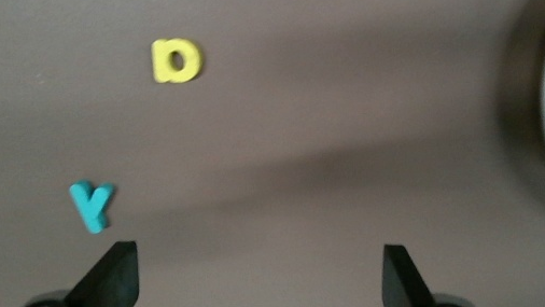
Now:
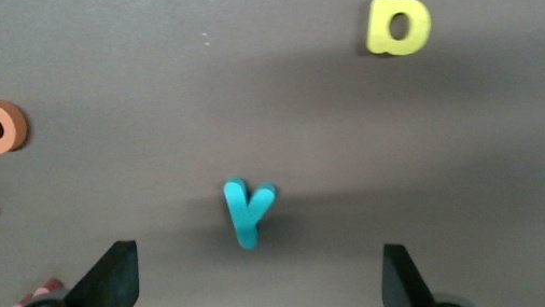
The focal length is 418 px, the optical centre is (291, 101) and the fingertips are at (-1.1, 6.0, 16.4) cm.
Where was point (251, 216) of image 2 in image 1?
[93, 209]
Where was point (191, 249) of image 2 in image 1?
[52, 236]
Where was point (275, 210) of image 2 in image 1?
[114, 203]
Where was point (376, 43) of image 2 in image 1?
[161, 75]
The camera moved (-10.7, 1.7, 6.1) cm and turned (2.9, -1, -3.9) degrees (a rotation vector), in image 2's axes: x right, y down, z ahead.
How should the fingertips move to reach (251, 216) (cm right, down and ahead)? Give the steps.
Same point in image 1: (93, 209)
Lens distortion: small
Corrected for the turn = (93, 209) rotated by (-2.9, 1, 3.9) degrees = (92, 217)
Shift in x = 92 − 251 = -159 px
Pixels from centre = 92 − 291 = -199 px
Depth = (focal length × move right − pixels from centre × move ahead) ÷ shift = (418 × (-10.7) − (-199) × 6.1) ÷ (-159) = (-4472.6 − (-1213.9)) ÷ (-159) = -3258.7 ÷ (-159) = 20.5 cm
Right of the camera = (x − centre x) × depth ÷ focal length = (251 − 291) × 20.5 ÷ 418 = -2.0 cm
Down from the camera = (y − centre y) × depth ÷ focal length = (216 − 101) × 20.5 ÷ 418 = 5.6 cm
Offset = (right, down, depth) − fingertips = (-2.0, 5.6, 20.5) − (-1.1, 6.0, 16.4) = (-0.9, -0.4, 4.1) cm
Is that point where the fingertips would close? no
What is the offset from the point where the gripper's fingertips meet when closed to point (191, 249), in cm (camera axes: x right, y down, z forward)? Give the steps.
Same point in image 1: (52, 236)
Lens distortion: small
Corrected for the turn = (52, 236) rotated by (-2.9, 1, 3.9) degrees = (48, 242)
Shift in x = 48 − 191 = -143 px
Pixels from centre = 48 − 291 = -243 px
Depth = (focal length × move right − pixels from centre × move ahead) ÷ shift = (418 × (-10.7) − (-243) × 6.1) ÷ (-143) = (-4472.6 − (-1482.3)) ÷ (-143) = -2990.3 ÷ (-143) = 20.9 cm
Right of the camera = (x − centre x) × depth ÷ focal length = (191 − 291) × 20.9 ÷ 418 = -5.0 cm
Down from the camera = (y − centre y) × depth ÷ focal length = (249 − 101) × 20.9 ÷ 418 = 7.4 cm
Offset = (right, down, depth) − fingertips = (-5.0, 7.4, 20.9) − (-1.1, 6.0, 16.4) = (-3.9, 1.4, 4.5) cm
Is that point where the fingertips would close? no
